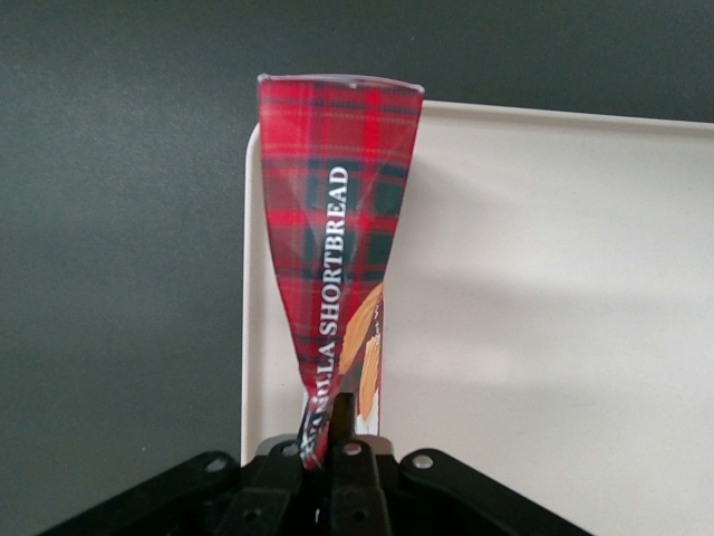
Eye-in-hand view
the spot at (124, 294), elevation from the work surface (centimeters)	0.0
